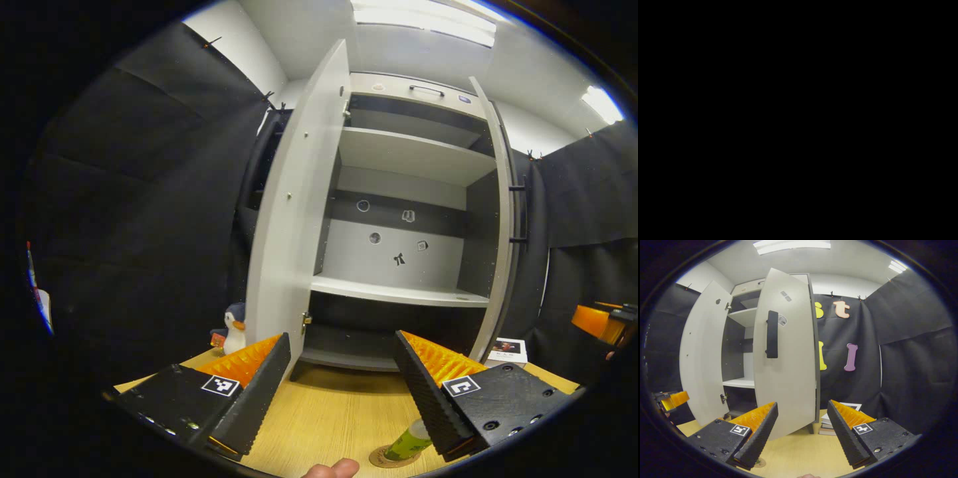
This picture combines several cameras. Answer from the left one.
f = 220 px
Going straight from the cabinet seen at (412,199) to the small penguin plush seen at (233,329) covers 72.3 centimetres.
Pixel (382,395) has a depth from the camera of 37.6 centimetres.
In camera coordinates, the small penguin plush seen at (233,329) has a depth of 51.2 centimetres.
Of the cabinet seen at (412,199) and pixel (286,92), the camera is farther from pixel (286,92).
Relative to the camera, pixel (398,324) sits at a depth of 59.5 centimetres.
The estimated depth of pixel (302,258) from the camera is 32.4 centimetres.
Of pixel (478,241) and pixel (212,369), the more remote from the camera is pixel (478,241).
